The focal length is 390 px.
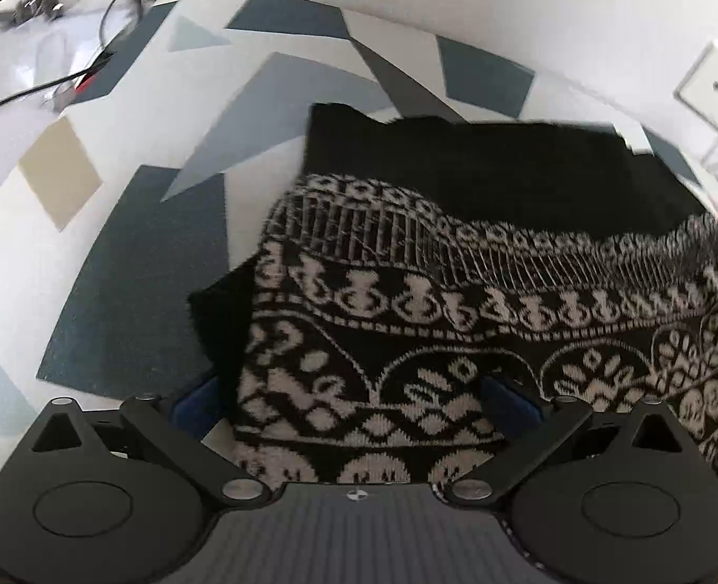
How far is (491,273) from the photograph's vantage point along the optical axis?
178mm

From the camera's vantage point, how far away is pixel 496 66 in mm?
317

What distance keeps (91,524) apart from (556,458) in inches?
3.53

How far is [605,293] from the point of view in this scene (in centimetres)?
18.2

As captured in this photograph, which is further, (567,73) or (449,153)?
(567,73)

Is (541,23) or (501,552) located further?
(541,23)

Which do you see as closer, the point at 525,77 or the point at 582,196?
the point at 582,196

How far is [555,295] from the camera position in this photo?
0.177 meters

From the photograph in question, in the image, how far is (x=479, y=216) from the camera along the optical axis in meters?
0.196

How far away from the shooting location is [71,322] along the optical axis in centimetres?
15.2

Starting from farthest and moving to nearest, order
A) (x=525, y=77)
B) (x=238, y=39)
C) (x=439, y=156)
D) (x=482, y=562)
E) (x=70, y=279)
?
(x=525, y=77)
(x=238, y=39)
(x=439, y=156)
(x=70, y=279)
(x=482, y=562)

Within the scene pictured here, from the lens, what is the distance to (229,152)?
0.695 ft

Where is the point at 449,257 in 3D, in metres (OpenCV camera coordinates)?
(0.042, -0.016, 0.178)

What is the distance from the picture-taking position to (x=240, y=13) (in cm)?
27.4

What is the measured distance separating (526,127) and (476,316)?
169 millimetres

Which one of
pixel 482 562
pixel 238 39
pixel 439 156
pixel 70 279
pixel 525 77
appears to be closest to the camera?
pixel 482 562

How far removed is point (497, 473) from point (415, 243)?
121 millimetres

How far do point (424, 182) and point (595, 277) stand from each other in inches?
4.26

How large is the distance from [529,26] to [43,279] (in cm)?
44.5

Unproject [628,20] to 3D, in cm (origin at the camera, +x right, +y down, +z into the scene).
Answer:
(26.7, -26.5, 24.5)

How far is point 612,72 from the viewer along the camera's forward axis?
0.993 ft

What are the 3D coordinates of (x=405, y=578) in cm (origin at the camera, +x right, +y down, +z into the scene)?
(0.6, 3.9, 4.2)

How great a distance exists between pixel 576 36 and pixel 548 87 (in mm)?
67
